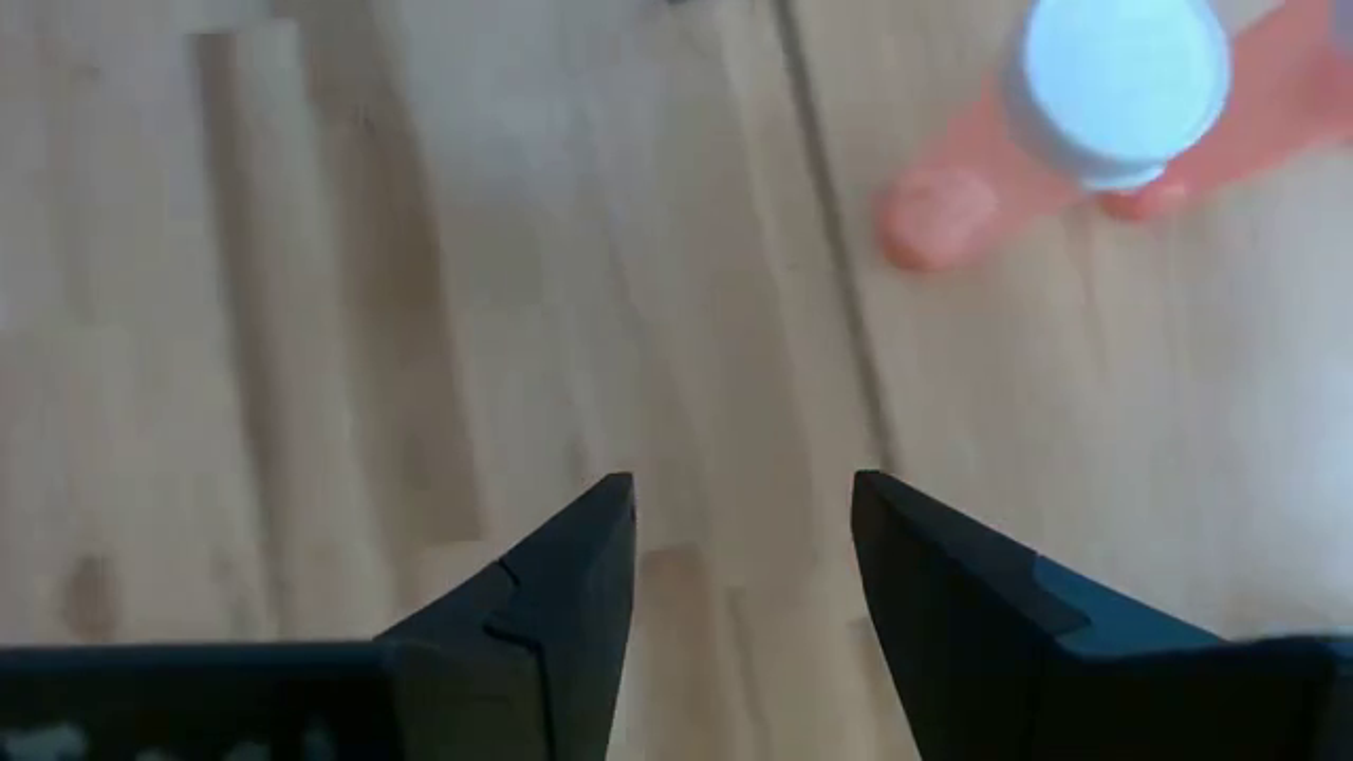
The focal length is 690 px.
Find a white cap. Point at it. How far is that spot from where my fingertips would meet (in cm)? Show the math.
Where the fingertips would meet: at (756, 499), depth ≈ 10.9 cm
White cap: at (1121, 66), depth ≈ 8.1 cm
Ahead = object depth − fingertip depth = 8.1 − 10.9 = -2.8 cm
Right of the fingertips ≈ 4.1 cm
Down from the fingertips ≈ -5.6 cm
Straight-line distance = √(ahead² + right² + down²) = √((-2.8)² + 4.1² + (-5.6)²) = 7.5 cm
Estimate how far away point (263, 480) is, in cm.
26.6
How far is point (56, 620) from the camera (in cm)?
25.6
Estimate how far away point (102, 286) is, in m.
0.269
